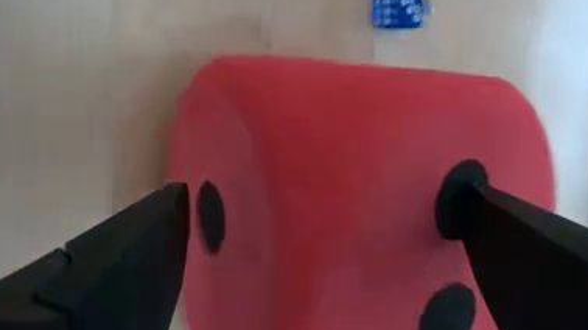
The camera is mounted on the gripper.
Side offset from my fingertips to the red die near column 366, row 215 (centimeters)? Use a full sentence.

With respect to the gripper tips, the lateral displacement of the red die near column 366, row 215 is 0.5 centimeters to the right.

